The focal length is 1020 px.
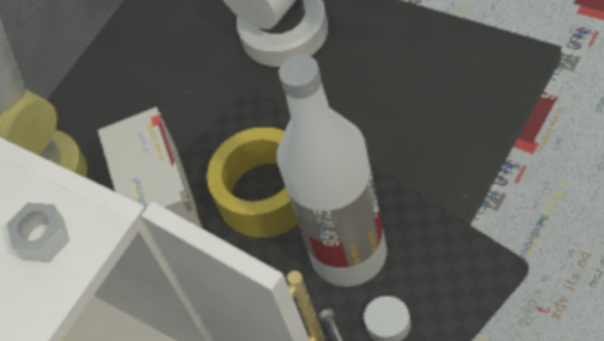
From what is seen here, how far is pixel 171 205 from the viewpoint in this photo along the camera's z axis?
3.323 ft

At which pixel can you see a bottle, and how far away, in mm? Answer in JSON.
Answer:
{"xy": [328, 181], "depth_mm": 859}

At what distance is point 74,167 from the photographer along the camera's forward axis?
1.111m

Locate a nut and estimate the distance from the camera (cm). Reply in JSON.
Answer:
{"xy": [46, 241], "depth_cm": 72.1}

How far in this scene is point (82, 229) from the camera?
746 millimetres

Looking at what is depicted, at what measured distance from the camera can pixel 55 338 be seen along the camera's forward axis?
0.708 meters

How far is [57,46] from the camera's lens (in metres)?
1.465
